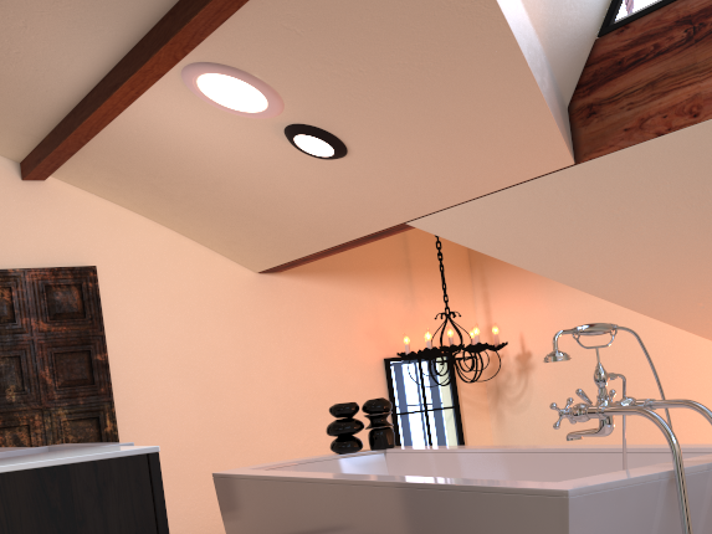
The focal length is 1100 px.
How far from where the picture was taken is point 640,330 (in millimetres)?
5213

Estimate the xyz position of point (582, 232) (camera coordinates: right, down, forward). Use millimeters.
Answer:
(778, -119, 3771)

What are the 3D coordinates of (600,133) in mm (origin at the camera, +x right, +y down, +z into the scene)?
(768, -418, 3457)

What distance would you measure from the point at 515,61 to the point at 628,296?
42.7 inches

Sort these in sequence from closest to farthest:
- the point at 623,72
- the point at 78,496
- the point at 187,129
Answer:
1. the point at 78,496
2. the point at 623,72
3. the point at 187,129

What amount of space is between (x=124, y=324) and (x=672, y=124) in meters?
3.11

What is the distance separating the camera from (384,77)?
11.5 ft

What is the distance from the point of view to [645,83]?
10.8 ft

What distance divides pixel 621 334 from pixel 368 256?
1.53 m

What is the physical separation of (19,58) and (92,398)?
1.73 metres

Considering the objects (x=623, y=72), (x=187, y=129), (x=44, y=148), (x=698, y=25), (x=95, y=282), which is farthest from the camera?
(x=95, y=282)

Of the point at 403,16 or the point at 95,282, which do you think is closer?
the point at 403,16

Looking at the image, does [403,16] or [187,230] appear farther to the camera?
[187,230]

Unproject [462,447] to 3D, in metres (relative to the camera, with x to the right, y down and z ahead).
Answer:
(0.38, 0.65, 3.92)

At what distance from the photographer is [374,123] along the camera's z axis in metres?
3.81

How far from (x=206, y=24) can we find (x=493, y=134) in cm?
95

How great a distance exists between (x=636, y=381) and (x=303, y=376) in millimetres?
1742

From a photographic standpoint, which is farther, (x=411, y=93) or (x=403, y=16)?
(x=411, y=93)

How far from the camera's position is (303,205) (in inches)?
186

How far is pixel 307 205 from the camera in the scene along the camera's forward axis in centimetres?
470

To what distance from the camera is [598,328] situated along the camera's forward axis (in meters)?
2.72

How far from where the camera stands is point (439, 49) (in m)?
3.24

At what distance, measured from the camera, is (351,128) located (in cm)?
391
